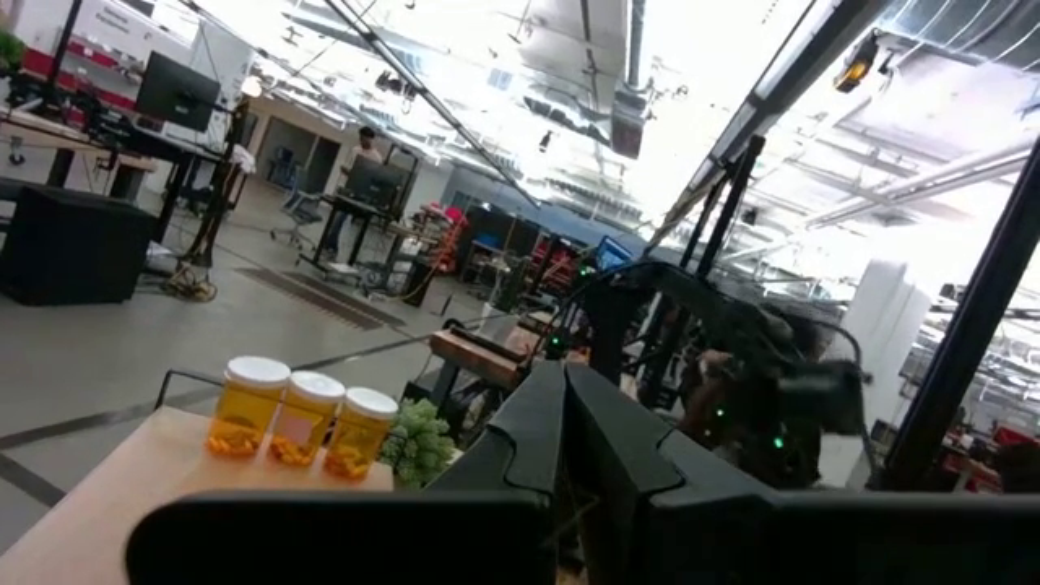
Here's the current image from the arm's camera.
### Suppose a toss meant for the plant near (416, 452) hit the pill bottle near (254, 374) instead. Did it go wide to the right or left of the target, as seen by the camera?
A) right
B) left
B) left

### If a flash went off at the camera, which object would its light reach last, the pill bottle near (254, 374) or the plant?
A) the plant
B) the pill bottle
A) the plant

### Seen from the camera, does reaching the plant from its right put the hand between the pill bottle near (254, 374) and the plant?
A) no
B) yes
A) no

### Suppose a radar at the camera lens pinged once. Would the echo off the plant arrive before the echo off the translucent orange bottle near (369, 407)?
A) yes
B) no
B) no

